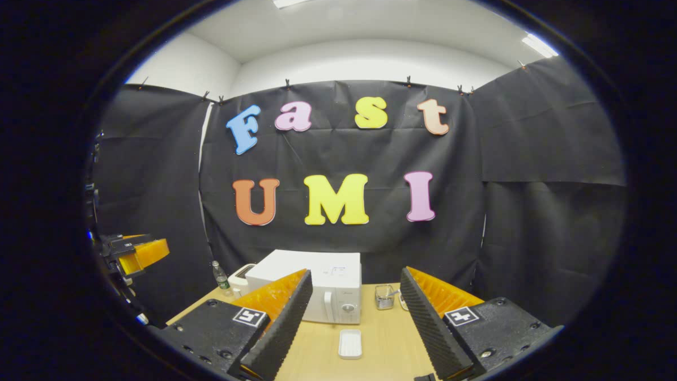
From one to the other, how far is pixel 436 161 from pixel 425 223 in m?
0.41

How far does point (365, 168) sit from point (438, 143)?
1.561ft

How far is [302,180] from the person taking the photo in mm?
1021

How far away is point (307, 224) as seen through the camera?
101.0 centimetres

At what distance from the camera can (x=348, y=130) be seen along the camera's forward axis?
1000mm

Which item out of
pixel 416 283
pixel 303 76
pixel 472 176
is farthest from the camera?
pixel 303 76

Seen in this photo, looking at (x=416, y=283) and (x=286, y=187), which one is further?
(x=286, y=187)

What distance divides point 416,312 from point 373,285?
869mm

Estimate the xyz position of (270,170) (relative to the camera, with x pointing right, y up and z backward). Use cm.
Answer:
(-40.9, 14.0, -103.5)

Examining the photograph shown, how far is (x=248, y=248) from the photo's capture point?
3.360ft

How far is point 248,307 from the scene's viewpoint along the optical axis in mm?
75

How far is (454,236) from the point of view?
88.6 centimetres

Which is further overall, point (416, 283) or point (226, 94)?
point (226, 94)

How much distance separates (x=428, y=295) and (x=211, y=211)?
52.25 inches

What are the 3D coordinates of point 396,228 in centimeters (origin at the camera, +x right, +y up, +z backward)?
(31.8, -23.8, -94.6)

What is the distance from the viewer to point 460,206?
889 mm

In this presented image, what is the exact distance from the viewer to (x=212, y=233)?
1.04 meters
